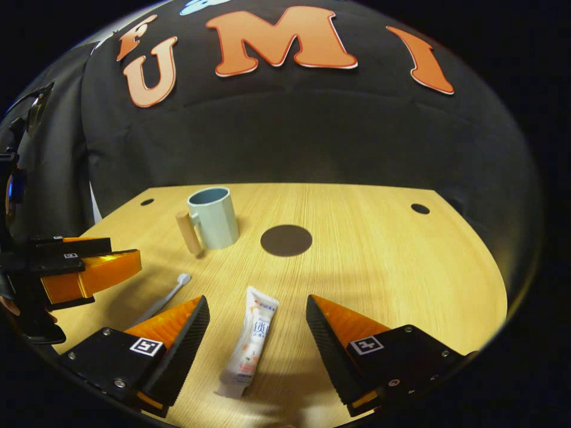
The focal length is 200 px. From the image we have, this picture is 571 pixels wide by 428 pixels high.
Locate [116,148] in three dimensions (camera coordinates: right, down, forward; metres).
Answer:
(-0.741, -0.379, 0.600)

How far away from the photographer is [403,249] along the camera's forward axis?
0.329m

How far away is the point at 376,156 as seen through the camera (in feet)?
1.802

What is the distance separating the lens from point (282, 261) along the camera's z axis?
0.314 m

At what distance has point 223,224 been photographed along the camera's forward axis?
0.325 metres

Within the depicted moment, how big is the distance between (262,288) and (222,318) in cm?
7.7

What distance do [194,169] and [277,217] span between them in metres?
0.429

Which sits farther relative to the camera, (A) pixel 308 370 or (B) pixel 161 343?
(A) pixel 308 370

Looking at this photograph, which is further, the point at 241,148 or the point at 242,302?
the point at 241,148

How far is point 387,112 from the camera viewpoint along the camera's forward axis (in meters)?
0.443

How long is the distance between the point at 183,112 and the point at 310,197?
1.736 ft

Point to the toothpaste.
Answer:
(249,340)

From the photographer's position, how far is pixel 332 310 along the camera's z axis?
0.379 feet

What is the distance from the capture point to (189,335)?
80mm

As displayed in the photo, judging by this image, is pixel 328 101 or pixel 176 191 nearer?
pixel 328 101

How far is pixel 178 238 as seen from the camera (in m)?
0.378

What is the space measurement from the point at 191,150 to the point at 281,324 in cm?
66.3

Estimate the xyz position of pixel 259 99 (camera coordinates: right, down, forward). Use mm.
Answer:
(-58, -390, 491)
